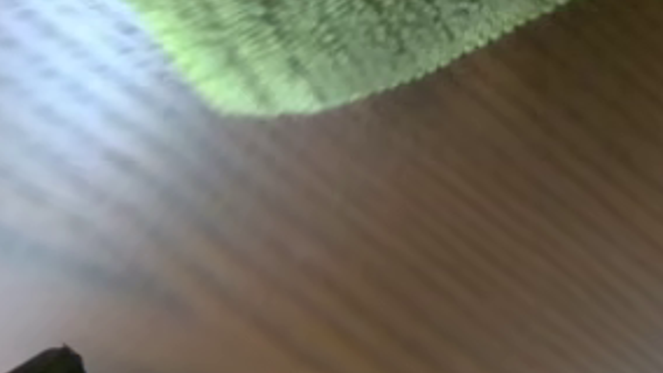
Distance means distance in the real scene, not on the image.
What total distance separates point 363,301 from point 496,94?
58 mm

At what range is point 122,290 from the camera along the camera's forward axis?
177 mm

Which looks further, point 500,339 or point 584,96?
point 500,339

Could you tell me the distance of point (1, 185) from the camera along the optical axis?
16.5 cm

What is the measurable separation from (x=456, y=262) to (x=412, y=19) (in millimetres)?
55

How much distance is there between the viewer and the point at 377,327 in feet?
0.563

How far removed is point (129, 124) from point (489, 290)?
0.081 meters

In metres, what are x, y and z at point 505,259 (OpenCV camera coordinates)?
(0.036, 0.015, 0.156)

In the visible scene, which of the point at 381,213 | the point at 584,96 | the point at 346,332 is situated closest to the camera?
the point at 584,96

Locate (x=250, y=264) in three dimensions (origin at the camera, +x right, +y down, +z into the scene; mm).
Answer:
(-17, 17, 166)

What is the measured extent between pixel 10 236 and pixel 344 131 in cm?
8.2

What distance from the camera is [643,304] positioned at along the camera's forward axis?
15.7 centimetres

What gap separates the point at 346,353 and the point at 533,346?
42 millimetres

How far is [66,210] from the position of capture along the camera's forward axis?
0.545 ft

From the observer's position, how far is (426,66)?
133mm

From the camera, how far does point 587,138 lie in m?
0.137

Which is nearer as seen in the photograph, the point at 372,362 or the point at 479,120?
the point at 479,120

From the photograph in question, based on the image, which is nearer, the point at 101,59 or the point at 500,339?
the point at 101,59

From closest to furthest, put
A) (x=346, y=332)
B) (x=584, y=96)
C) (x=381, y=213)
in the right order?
(x=584, y=96) < (x=381, y=213) < (x=346, y=332)

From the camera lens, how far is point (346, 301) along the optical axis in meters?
0.168

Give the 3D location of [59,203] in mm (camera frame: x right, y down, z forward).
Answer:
(-57, 3, 165)

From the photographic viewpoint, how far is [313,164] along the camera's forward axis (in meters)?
0.149

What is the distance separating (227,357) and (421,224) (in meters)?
0.062
